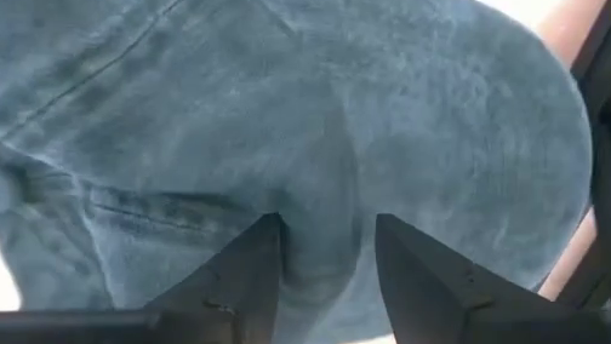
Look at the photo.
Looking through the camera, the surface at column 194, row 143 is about 11.2 centimeters away.
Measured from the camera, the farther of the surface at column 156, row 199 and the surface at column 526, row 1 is the surface at column 526, row 1.
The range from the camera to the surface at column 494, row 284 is 6.9 centimeters.
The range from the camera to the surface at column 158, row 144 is 11.3 centimeters.
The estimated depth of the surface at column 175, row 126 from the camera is 11.2 centimeters.
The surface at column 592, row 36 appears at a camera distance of 14.7 centimeters.
